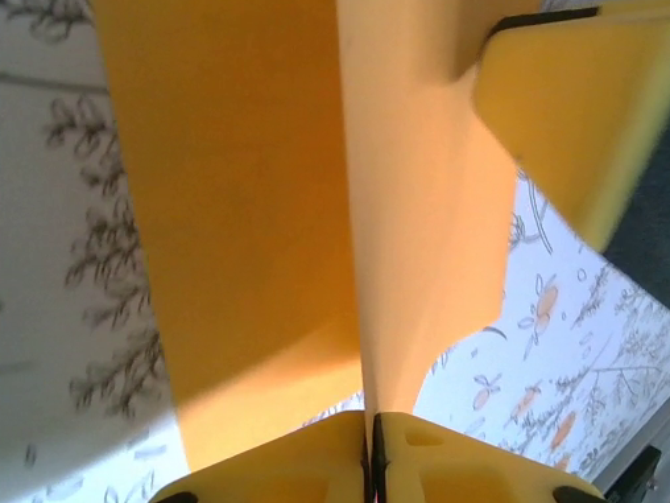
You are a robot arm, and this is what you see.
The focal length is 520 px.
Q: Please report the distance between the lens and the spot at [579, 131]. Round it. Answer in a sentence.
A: The range from the camera to the spot at [579, 131] is 8 centimeters.
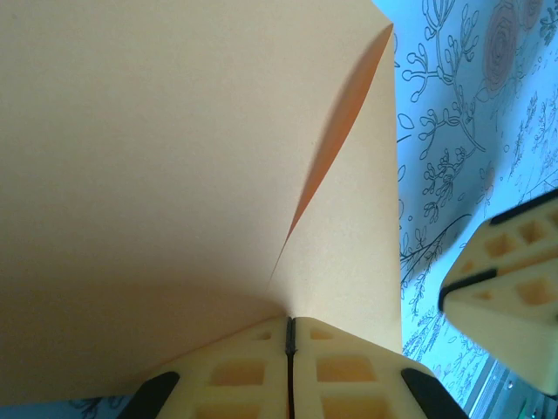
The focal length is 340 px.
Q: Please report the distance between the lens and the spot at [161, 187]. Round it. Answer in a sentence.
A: The range from the camera to the spot at [161, 187] is 6 centimeters.
